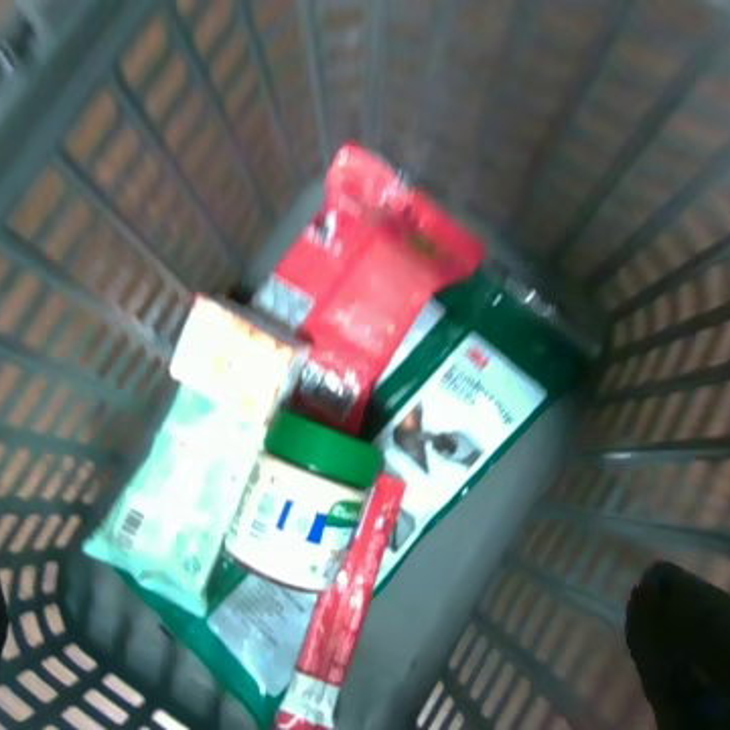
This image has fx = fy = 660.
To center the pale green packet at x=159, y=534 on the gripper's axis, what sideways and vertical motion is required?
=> Go 3.5 in to the left and 7.3 in down.
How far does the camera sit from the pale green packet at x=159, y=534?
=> I'd estimate 15.2 in.
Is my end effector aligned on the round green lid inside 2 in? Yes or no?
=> no
